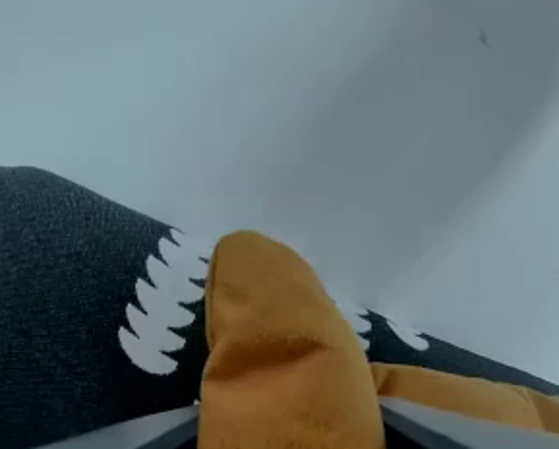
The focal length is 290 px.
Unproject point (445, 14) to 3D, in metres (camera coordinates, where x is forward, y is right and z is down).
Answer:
(0.211, 0.142, -0.189)

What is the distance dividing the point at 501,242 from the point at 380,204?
0.463ft

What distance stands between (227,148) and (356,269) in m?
0.153

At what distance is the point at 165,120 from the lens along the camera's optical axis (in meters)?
0.229

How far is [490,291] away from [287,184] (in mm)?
239

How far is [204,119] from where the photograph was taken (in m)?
0.229

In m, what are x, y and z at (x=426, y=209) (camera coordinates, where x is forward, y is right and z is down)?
(0.244, 0.131, -0.015)

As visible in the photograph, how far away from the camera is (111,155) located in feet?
0.761

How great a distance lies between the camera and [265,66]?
0.222m

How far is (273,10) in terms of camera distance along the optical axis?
0.213 metres

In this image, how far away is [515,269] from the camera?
0.256m

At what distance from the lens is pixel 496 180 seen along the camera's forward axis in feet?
0.783

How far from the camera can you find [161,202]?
240 mm

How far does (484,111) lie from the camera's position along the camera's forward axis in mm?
227

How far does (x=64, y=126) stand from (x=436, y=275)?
0.369 meters

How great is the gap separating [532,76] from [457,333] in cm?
27.6

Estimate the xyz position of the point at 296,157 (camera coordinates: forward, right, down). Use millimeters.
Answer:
(236, 14, -55)

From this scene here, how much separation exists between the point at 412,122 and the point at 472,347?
0.250 meters
